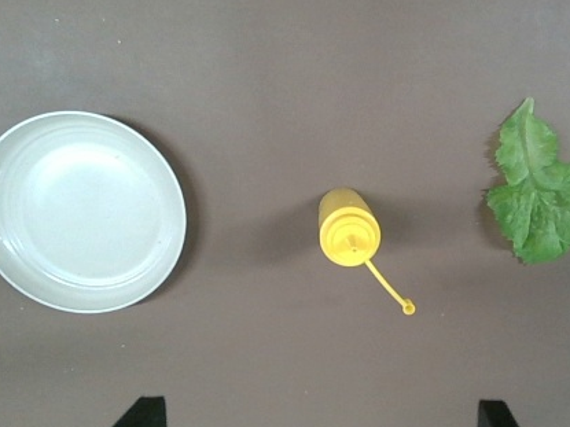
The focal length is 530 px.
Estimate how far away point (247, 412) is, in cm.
58.8
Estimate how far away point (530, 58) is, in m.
0.536
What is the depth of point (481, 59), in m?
0.533
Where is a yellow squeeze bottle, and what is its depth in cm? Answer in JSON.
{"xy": [348, 224], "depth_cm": 40.5}
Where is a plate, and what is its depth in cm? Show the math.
Location: (76, 199)
Endpoints: (2, 135), (156, 289)
Span in the image = √((156 - 2)² + (289 - 135)²) = 218 px
Physical span ≈ 20.0 cm
Depth = focal length × physical span / span in the image = 530 × 20.0 / 218 = 48.6 cm
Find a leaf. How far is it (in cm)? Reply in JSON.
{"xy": [545, 209], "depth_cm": 55.5}
